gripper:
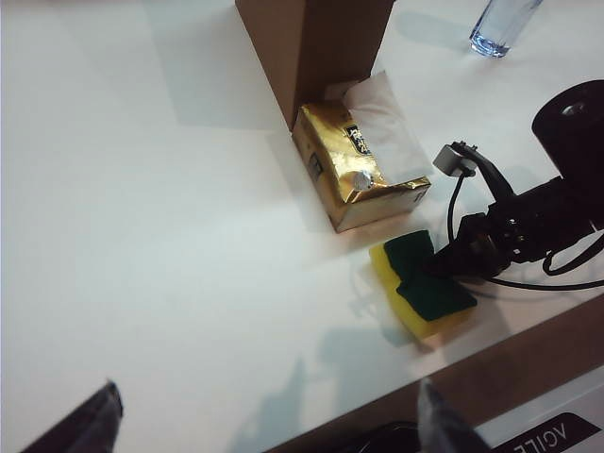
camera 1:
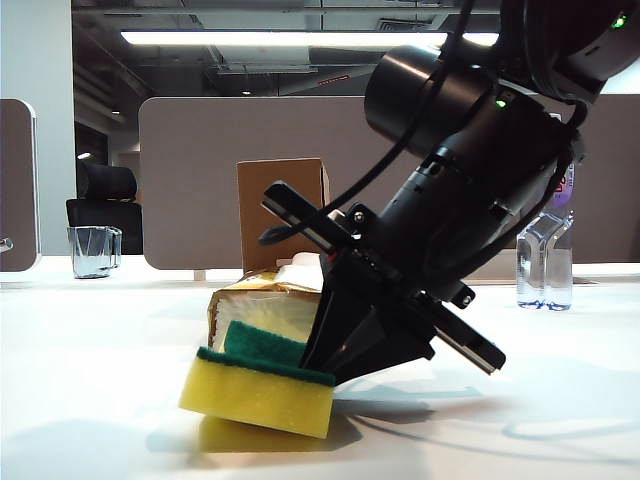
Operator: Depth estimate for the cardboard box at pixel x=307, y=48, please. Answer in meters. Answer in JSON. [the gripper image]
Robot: {"value_m": 0.415}
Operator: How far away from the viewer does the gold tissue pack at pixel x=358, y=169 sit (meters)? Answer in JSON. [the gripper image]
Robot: {"value_m": 0.432}
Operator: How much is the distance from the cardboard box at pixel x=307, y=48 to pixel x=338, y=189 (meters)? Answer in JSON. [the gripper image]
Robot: {"value_m": 0.139}
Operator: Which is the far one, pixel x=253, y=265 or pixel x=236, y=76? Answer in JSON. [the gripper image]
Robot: {"value": "pixel x=236, y=76"}
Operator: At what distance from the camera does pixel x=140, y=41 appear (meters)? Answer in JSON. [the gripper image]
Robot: {"value_m": 0.550}
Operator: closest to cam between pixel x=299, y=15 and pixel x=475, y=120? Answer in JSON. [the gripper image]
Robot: {"value": "pixel x=299, y=15"}
